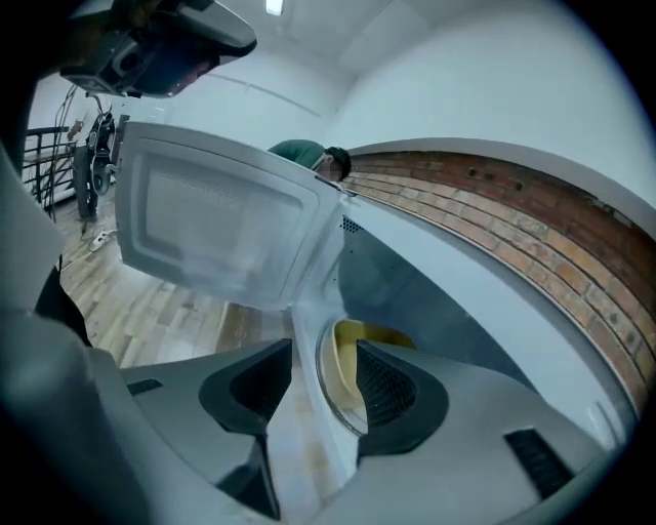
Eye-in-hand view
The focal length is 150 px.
depth from camera for point 195,223
a: 14.8 in b: 6.9 in
Answer: b
Need to know the nearer one: point 280,133 or point 260,276.
a: point 280,133 b: point 260,276
Answer: b
camera to point 338,169 distance pls
a: 7.1 in b: 42.2 in c: 23.3 in d: 12.9 in
Answer: b
Which is the more distant of point 402,179 and point 238,157?
a: point 402,179 b: point 238,157
Answer: a
Give the depth of point 421,213 relative to the camera.
a: 115.6 in b: 53.7 in c: 25.0 in d: 11.6 in
Answer: c
